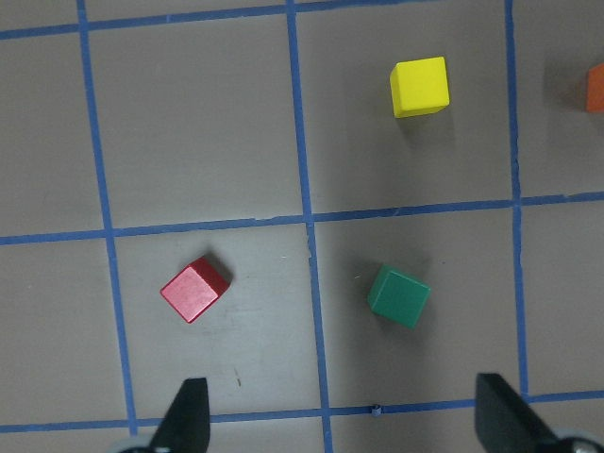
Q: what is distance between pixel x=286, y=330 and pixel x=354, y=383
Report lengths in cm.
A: Roughly 10.5 centimetres in a straight line.
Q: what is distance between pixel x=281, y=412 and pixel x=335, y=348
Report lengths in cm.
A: Roughly 10.5 centimetres in a straight line.
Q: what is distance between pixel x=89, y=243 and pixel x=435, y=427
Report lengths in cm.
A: Roughly 47.4 centimetres in a straight line.
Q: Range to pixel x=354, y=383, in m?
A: It's roughly 0.530 metres from the lens.
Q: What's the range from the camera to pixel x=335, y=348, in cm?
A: About 52.7 centimetres from the camera.
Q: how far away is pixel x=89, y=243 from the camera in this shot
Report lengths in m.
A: Estimated at 0.524 metres.
